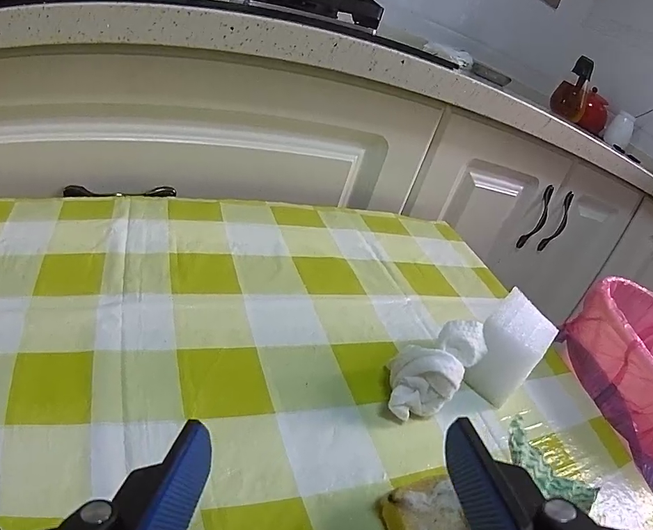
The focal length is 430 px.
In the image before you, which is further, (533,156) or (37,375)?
(533,156)

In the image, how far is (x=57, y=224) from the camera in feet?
1.145

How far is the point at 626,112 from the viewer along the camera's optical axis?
2.971 ft

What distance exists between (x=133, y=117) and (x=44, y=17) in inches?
5.92

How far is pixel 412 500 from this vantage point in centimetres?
19.3

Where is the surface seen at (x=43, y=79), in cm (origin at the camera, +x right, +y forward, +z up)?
(-27.4, 32.7, 19.3)

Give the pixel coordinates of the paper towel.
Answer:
[427,373]

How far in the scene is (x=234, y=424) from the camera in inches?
9.39

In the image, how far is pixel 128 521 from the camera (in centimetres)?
6.7

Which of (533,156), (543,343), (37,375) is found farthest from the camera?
(533,156)

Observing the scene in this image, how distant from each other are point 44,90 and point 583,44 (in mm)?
1444

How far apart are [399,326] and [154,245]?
0.226m

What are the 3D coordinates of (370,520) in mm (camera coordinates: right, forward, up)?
(25, 207, -141)

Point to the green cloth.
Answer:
(537, 467)

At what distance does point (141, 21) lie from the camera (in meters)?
0.317

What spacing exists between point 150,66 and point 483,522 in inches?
17.12

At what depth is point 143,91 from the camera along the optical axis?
38.0 centimetres

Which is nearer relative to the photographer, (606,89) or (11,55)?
(11,55)

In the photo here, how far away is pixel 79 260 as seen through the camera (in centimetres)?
31.8
